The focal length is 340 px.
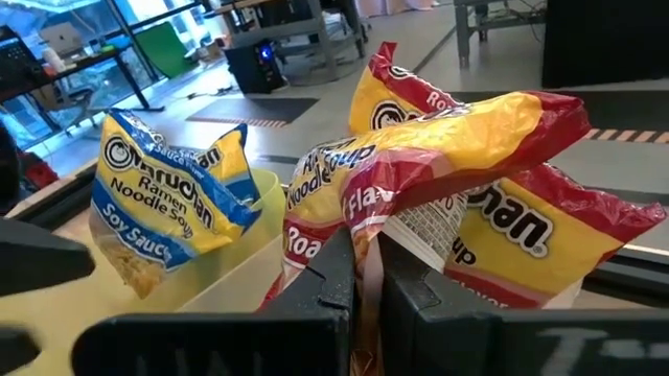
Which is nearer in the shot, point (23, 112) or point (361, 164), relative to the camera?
point (361, 164)

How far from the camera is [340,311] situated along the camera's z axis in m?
0.059

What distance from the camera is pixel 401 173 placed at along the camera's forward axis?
0.295ft

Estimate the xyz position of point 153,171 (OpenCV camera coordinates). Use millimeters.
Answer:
(-111, -10, 210)

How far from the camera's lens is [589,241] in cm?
11.0

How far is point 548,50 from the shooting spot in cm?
198.4

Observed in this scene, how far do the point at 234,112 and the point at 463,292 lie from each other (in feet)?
11.181

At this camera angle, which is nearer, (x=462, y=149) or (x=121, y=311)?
(x=462, y=149)

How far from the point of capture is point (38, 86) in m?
3.011

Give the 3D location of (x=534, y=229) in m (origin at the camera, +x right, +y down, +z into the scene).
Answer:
(0.069, 0.014, 0.115)

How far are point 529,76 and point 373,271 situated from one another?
266.3 centimetres

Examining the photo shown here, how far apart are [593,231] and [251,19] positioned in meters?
3.926

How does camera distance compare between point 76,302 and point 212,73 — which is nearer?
point 76,302

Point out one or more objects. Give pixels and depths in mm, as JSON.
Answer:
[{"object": "red-and-yellow noodle packet", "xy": [419, 179], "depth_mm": 89}]

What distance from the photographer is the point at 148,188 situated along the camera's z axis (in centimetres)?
21.3

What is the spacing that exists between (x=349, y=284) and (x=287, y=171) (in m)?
2.030

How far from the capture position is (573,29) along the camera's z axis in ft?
6.110

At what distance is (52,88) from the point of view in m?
3.312
